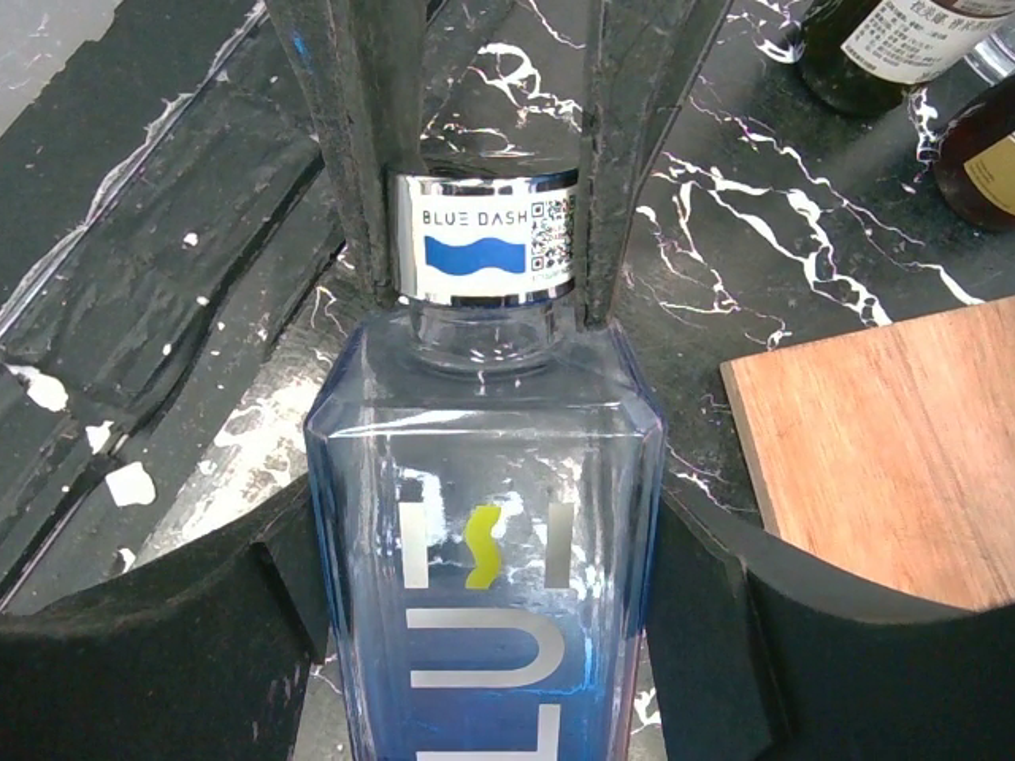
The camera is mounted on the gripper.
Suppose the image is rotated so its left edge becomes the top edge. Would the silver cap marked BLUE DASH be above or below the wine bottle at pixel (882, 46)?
above

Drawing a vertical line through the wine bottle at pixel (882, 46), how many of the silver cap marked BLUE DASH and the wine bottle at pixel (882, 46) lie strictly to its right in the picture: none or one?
none

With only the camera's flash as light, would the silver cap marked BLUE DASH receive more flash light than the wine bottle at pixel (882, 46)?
yes

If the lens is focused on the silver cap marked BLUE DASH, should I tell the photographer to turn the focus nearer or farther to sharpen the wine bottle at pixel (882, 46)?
farther

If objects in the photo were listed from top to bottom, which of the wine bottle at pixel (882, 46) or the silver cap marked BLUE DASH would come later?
the silver cap marked BLUE DASH

